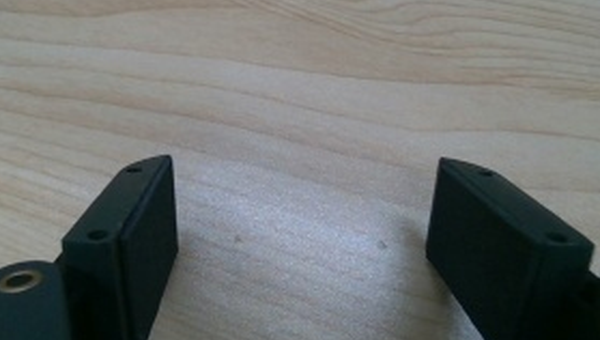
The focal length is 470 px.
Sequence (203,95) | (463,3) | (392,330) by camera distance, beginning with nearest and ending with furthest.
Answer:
(392,330) → (203,95) → (463,3)

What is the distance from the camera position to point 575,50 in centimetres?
14.4

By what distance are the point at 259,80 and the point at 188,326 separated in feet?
0.222

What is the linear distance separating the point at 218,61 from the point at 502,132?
79mm

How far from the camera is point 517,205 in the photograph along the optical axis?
0.247ft

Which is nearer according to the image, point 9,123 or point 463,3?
point 9,123

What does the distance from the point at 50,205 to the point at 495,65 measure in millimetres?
125

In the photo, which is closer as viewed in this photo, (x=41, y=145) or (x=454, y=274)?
(x=454, y=274)

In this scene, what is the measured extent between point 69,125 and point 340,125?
0.232 ft

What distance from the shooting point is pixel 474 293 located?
0.264 feet

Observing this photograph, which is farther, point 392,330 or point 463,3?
point 463,3

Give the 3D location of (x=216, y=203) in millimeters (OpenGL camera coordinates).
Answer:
(-20, -8, -110)

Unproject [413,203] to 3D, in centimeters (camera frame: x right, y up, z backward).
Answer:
(2.7, -0.8, -11.3)

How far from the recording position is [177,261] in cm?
10.2

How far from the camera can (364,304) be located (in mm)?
100

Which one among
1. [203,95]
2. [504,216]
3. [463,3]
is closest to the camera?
[504,216]

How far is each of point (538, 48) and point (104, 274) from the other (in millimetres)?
136

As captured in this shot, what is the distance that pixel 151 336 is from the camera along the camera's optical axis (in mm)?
93

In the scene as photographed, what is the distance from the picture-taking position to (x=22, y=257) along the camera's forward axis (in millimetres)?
100

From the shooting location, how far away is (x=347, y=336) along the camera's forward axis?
0.317 feet

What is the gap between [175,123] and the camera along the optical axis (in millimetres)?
120

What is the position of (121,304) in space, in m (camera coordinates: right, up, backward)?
(-0.025, -0.019, -0.064)

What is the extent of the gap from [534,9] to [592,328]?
11.6cm
